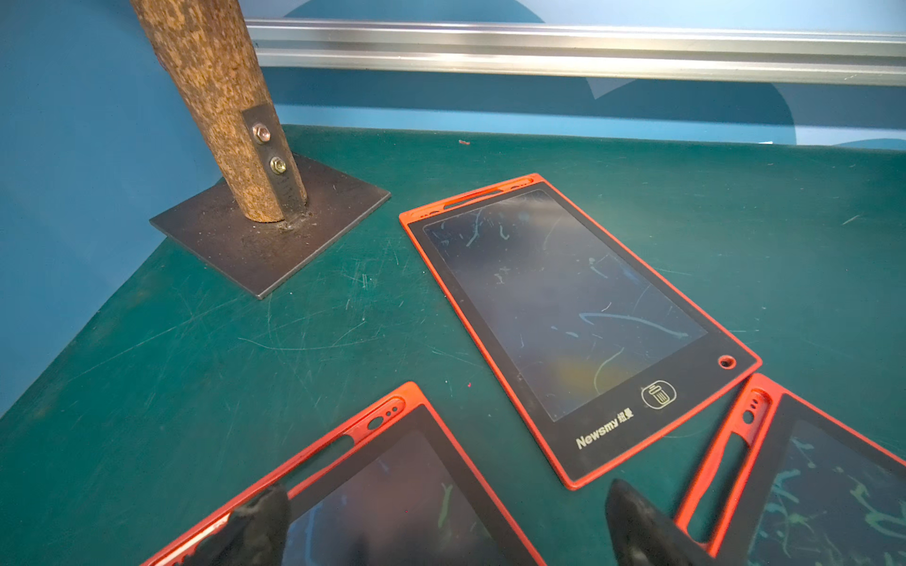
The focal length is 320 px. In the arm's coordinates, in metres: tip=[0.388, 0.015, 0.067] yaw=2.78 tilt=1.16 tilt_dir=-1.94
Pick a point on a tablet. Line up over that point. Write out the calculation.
Tablet: pixel (392, 490)
Where the gripper would land: (448, 517)
Gap right in the picture ≈ -0.025 m
Gap up in the picture ≈ 0.010 m
Picture right, in the arm's axes = (cos(yaw), sin(yaw)) = (cos(2.78), sin(2.78)) = (-0.935, 0.354)
Picture up, in the arm's axes = (-sin(yaw), cos(yaw)) = (-0.354, -0.935)
Move = gap right * picture right + gap up * picture up = -0.025 * (-0.935, 0.354) + 0.010 * (-0.354, -0.935) = (0.020, -0.018) m
Target = tip + move = (0.388, 0.015) + (0.020, -0.018) = (0.408, -0.003) m
Length of the move = sqrt(0.020^2 + (-0.018)^2) = 0.027 m
Lined up already (within 0.02 m)? 0.027 >= 0.02, so no
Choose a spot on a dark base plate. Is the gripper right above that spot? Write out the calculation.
Dark base plate: pixel (265, 234)
Where the gripper would land: (448, 517)
Gap right in the picture ≈ -0.142 m
Gap up in the picture ≈ 0.176 m
Picture right, in the arm's axes = (cos(yaw), sin(yaw)) = (cos(2.78), sin(2.78)) = (-0.935, 0.354)
Picture up, in the arm's axes = (-sin(yaw), cos(yaw)) = (-0.354, -0.935)
Move = gap right * picture right + gap up * picture up = -0.142 * (-0.935, 0.354) + 0.176 * (-0.354, -0.935) = (0.070, -0.215) m
Target = tip + move = (0.388, 0.015) + (0.070, -0.215) = (0.458, -0.200) m
Length of the move = sqrt(0.070^2 + (-0.215)^2) = 0.226 m
Lined up (within 0.02 m)? 0.226 >= 0.02, so no
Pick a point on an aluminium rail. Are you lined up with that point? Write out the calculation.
Aluminium rail: pixel (588, 48)
Where the gripper would land: (448, 517)
Gap right in the picture ≈ 0.125 m
Gap up in the picture ≈ 0.312 m
Picture right, in the arm's axes = (cos(yaw), sin(yaw)) = (cos(2.78), sin(2.78)) = (-0.935, 0.354)
Picture up, in the arm's axes = (-sin(yaw), cos(yaw)) = (-0.354, -0.935)
Move = gap right * picture right + gap up * picture up = 0.125 * (-0.935, 0.354) + 0.312 * (-0.354, -0.935) = (-0.227, -0.247) m
Target = tip + move = (0.388, 0.015) + (-0.227, -0.247) = (0.161, -0.232) m
Length of the move = sqrt((-0.227)^2 + (-0.247)^2) = 0.335 m
Lined up (within 0.02 m)? 0.335 >= 0.02, so no
